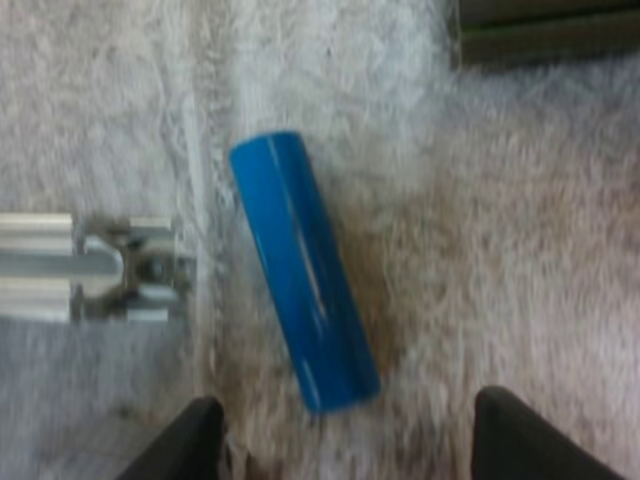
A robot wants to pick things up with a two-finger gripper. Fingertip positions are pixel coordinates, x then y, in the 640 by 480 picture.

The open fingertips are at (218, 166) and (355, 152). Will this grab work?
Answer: Yes

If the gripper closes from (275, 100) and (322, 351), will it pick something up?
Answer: No

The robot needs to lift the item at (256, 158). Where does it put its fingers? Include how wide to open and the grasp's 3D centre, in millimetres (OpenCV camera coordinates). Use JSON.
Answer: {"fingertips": [[230, 293], [397, 238]], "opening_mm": 39, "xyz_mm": [-4, 3, 131]}

